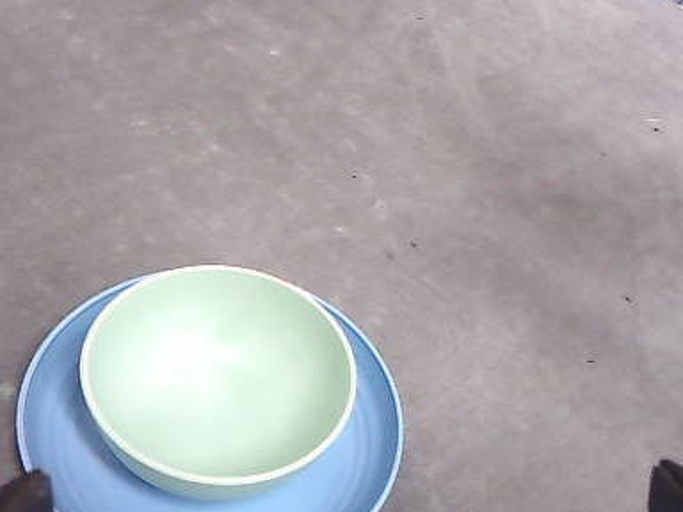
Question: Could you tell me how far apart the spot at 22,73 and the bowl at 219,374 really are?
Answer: Approx. 317 mm.

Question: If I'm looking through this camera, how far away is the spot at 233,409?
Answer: Approx. 452 mm.

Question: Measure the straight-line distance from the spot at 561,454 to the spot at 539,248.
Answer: Approx. 186 mm.

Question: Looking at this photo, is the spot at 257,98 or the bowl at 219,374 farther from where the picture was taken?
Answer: The spot at 257,98.

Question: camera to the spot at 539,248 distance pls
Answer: Approx. 615 mm.

